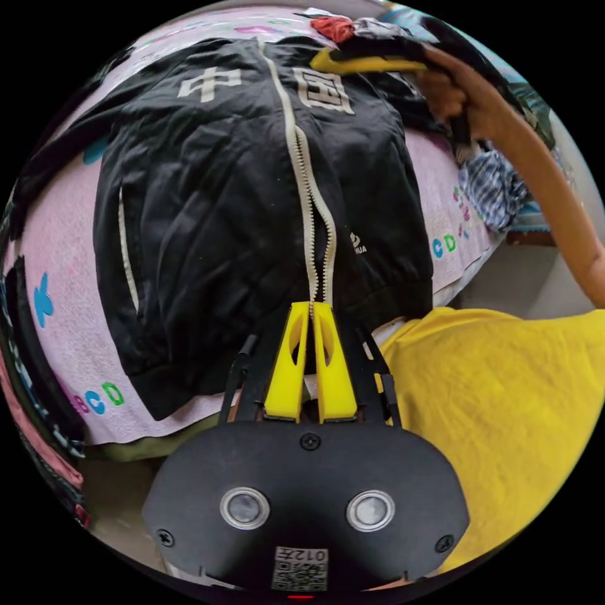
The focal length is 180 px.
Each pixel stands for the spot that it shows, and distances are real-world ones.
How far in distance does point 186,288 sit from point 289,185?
5.90 inches

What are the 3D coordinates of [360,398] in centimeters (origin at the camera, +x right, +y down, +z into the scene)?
(2.3, 3.7, 6.5)

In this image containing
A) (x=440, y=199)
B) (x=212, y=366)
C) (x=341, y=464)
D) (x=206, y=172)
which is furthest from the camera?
(x=440, y=199)

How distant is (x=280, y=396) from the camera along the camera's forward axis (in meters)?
0.066

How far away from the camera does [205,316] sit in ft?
0.557

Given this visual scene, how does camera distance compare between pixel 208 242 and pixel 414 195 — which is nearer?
pixel 208 242

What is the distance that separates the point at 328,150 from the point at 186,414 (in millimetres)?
399

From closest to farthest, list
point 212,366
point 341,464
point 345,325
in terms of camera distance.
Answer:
point 341,464 → point 345,325 → point 212,366

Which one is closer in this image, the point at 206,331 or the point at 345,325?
the point at 345,325

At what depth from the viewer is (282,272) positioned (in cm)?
18.8

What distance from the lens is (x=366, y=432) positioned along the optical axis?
0.048 m

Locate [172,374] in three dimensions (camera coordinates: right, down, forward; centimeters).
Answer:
(-15.5, 7.8, 16.5)

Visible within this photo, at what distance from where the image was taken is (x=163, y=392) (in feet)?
0.509

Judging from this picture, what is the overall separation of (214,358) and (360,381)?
178mm

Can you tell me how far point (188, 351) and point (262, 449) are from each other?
0.563ft

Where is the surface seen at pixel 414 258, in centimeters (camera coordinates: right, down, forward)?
(16.7, -7.4, 23.4)

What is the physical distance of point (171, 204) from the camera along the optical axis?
13.8cm

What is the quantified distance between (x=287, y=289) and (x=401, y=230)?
0.615ft

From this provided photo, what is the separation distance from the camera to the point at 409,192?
0.215 meters

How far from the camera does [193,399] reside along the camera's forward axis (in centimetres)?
18.6

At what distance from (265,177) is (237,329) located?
0.167 m

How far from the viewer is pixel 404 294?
25.2 centimetres

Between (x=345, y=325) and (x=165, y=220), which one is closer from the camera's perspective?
(x=345, y=325)
